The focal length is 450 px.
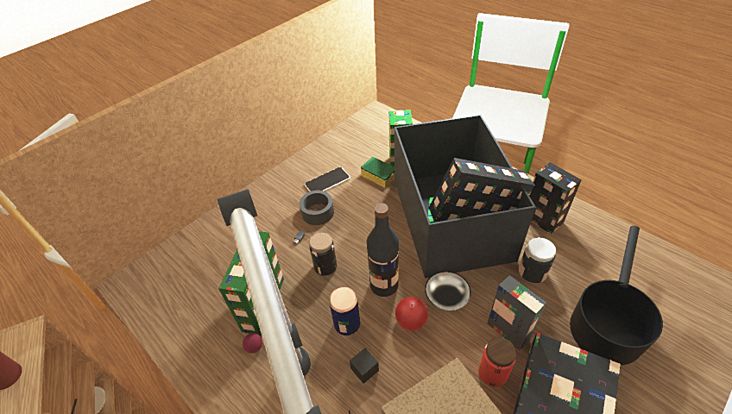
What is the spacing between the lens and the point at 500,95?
2.39m

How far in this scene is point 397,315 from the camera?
1083 mm

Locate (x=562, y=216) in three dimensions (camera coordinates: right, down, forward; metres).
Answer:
(0.549, 0.025, 1.264)

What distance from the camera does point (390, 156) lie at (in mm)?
1461

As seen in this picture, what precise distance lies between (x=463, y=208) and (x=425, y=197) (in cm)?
28.8

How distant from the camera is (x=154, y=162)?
1196 millimetres

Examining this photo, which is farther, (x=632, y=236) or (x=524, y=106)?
(x=524, y=106)

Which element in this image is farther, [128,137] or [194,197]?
[194,197]

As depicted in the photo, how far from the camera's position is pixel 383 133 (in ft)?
5.39

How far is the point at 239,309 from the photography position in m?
1.04

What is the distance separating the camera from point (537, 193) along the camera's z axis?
4.099 feet

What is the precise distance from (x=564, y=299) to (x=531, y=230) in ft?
0.76

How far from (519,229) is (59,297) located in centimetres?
220.4

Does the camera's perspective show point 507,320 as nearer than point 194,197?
Yes

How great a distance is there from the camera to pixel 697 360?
1.03 meters

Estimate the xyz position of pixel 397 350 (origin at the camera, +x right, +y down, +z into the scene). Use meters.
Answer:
(0.075, 0.342, 1.077)

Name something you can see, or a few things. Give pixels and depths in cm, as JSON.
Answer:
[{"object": "jar", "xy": [537, 260], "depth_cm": 111.5}, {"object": "box", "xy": [515, 312], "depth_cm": 99.1}]

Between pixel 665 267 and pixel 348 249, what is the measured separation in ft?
2.79
